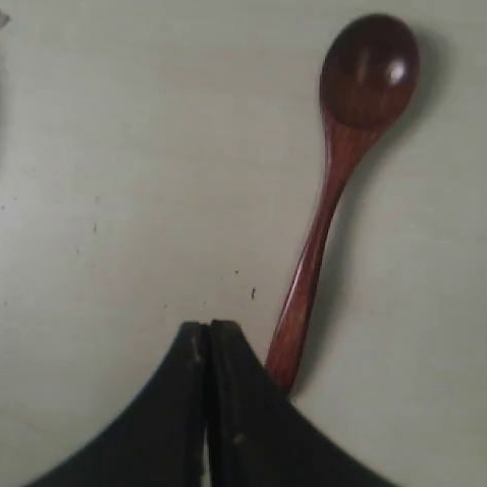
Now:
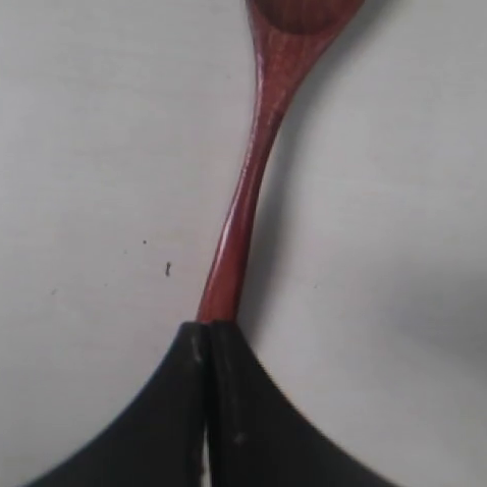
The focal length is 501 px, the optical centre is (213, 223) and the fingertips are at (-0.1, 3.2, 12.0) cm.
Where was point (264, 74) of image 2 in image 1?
[332, 155]
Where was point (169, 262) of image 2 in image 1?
[254, 287]
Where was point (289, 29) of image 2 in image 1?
[351, 125]
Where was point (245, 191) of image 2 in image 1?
[315, 237]
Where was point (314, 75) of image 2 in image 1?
[370, 158]
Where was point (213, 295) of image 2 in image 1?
[288, 315]
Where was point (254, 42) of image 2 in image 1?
[325, 134]
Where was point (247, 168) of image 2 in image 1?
[317, 220]
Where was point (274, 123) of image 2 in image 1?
[339, 188]
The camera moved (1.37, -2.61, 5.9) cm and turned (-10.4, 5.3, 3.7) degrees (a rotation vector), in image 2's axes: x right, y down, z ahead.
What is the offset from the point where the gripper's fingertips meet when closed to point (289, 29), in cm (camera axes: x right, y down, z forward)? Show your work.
Match in image 1: (351, 125)
Lens distortion: small, but the point shifts too little to triangulate reliably
Estimated depth ≈ 15.3 cm
Right of the camera = (x - centre x) × depth / focal length = (289 - 213) × 15.3 / 501 = 2.3 cm
Down from the camera = (y - centre y) × depth / focal length = (29 - 223) × 15.3 / 501 = -5.9 cm
Offset = (right, down, depth) - fingertips = (2.3, -5.9, 15.3) - (-0.1, 3.2, 12.0) = (2.4, -9.1, 3.3) cm
Between the fingers? no
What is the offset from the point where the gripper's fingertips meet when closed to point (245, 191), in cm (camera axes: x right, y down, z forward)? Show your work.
Match in image 1: (315, 237)
Lens distortion: small
With the camera's turn undone = (315, 237) rotated by (10.4, -5.3, -3.7) degrees = (266, 141)
Parallax in y = 141 - 191 = -50 px
Pixels from centre = 141 - 223 = -82 px
Depth = (focal length × move down - pixels from centre × move ahead) / parallax = (501 × (-2.61) - (-82) × 5.9) / (-50) = (-1307.61 - (-483.8)) / (-50) = -823.81 / (-50) = 16.5 cm
Right of the camera = (x - centre x) × depth / focal length = (245 - 213) × 16.5 / 501 = 1.1 cm
Down from the camera = (y - centre y) × depth / focal length = (191 - 223) × 16.5 / 501 = -1.1 cm
Offset = (right, down, depth) - fingertips = (1.1, -1.1, 16.5) - (-0.1, 3.2, 12.0) = (1.2, -4.3, 4.5) cm
Between the fingers? no
